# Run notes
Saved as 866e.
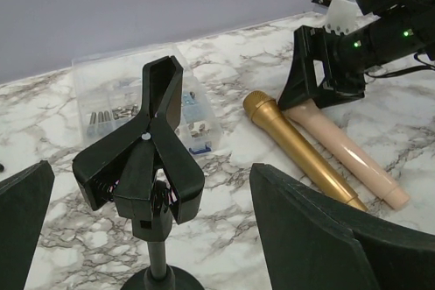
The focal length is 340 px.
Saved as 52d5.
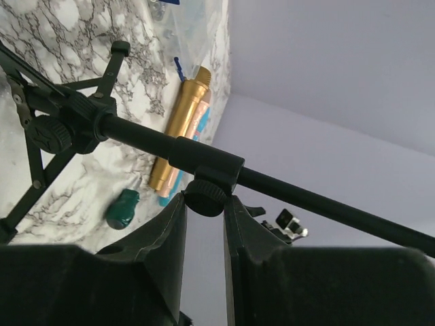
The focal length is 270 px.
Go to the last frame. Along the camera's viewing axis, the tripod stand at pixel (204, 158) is 14.1 cm out.
